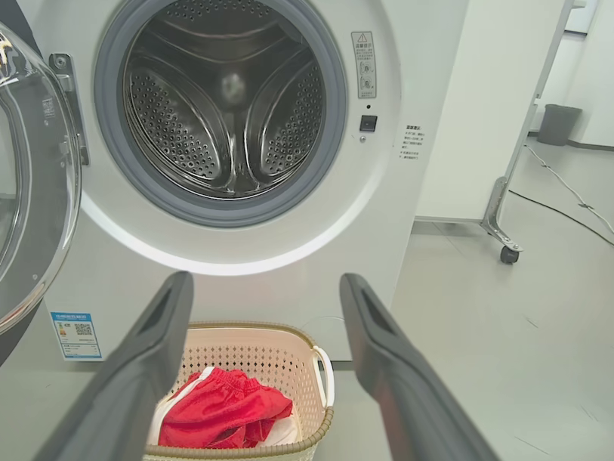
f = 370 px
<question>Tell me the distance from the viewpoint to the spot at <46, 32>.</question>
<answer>0.38 meters.</answer>
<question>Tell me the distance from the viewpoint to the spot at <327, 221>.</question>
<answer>0.56 meters.</answer>
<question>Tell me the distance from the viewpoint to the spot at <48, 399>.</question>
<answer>0.50 meters.</answer>
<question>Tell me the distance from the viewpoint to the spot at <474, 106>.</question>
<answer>1.04 meters.</answer>
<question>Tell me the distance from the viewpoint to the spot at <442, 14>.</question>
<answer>0.44 meters.</answer>
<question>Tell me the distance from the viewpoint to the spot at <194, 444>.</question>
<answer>0.43 meters.</answer>
